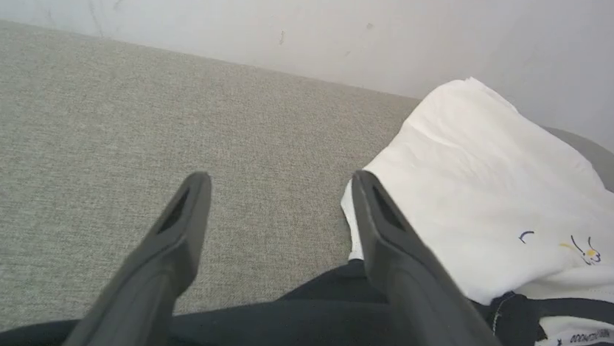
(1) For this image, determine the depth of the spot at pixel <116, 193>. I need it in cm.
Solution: Around 20.7 centimetres
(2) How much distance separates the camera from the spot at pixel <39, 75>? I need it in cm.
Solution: Around 27.2 centimetres
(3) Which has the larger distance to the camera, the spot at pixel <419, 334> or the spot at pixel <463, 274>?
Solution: The spot at pixel <463, 274>
